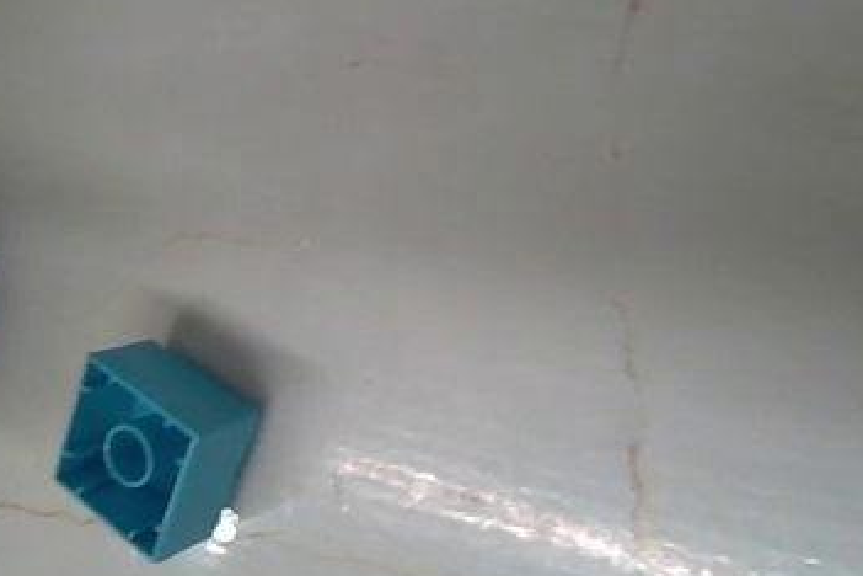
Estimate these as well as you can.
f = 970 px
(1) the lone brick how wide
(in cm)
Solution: 3.6 cm
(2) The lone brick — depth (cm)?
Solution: 19.1 cm
